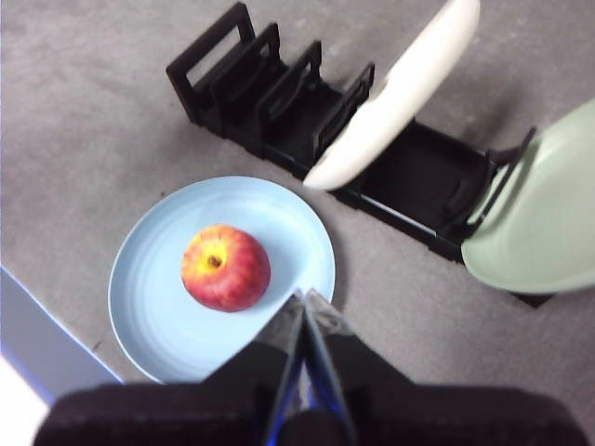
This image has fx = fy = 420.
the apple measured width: 7.1 centimetres
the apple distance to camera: 32.0 centimetres
